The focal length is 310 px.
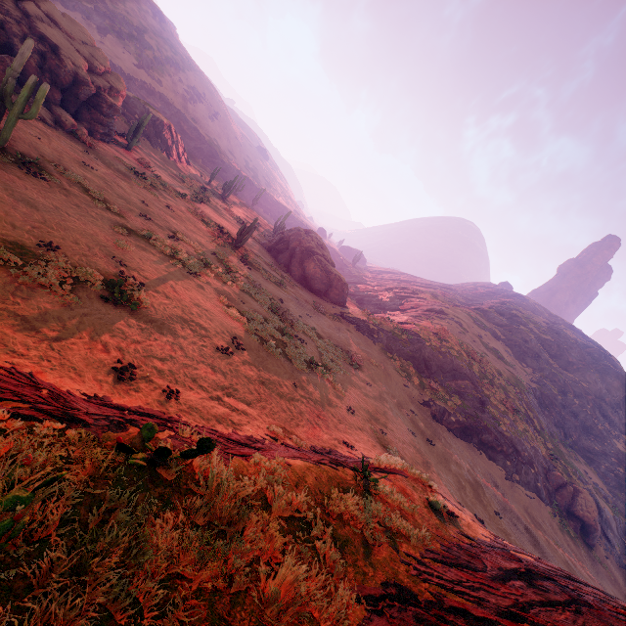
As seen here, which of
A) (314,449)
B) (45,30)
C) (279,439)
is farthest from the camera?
(45,30)

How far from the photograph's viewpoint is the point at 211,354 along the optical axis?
1055 centimetres

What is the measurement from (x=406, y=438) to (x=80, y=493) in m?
17.4

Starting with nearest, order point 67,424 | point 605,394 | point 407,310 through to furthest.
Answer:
point 67,424 → point 407,310 → point 605,394

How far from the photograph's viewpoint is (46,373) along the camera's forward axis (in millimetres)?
5750

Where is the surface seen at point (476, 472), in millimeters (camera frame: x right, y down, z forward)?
(11548, 11273, 22062)

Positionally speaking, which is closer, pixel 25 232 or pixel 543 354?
pixel 25 232

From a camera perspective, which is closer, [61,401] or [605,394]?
[61,401]

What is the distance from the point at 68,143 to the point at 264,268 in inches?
568

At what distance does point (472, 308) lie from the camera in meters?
58.5

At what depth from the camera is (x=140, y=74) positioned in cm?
5531

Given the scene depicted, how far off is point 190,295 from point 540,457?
34.0 metres

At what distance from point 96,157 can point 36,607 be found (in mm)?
23035

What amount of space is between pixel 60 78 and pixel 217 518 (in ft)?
87.6

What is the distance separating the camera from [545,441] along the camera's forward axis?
3331cm

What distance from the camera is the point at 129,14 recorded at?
2395 inches

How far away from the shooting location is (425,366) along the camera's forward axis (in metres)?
29.4

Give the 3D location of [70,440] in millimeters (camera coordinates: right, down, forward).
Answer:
(-2088, 1101, 2699)

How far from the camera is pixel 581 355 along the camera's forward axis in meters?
56.6

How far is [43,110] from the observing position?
17.6 meters

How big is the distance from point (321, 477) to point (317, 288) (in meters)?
27.8

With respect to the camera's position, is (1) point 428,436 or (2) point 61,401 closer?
(2) point 61,401

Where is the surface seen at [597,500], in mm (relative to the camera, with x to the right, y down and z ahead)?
(28497, 18785, 31391)
